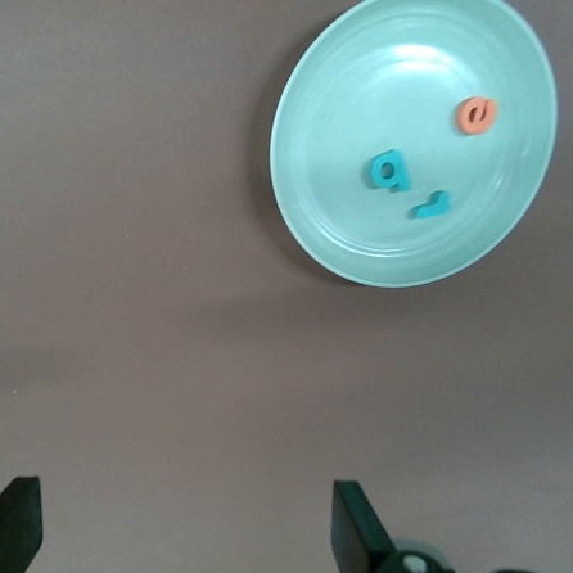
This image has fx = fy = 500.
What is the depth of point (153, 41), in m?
0.33
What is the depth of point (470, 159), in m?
0.36
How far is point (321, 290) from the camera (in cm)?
40.1
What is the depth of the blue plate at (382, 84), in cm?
34.8
